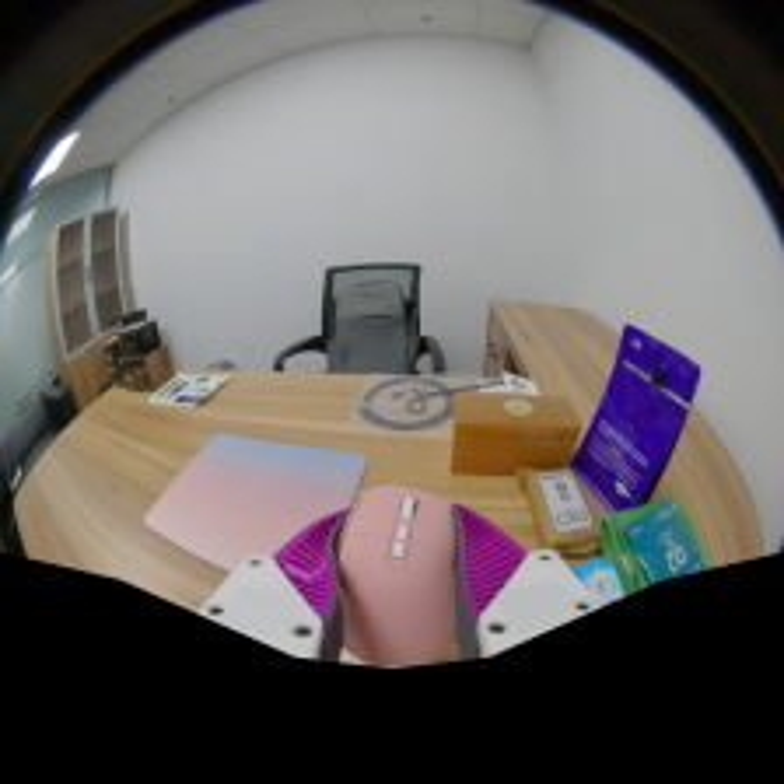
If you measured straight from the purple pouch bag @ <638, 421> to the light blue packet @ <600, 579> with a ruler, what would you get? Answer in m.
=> 0.170 metres
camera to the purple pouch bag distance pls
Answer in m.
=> 0.247 metres
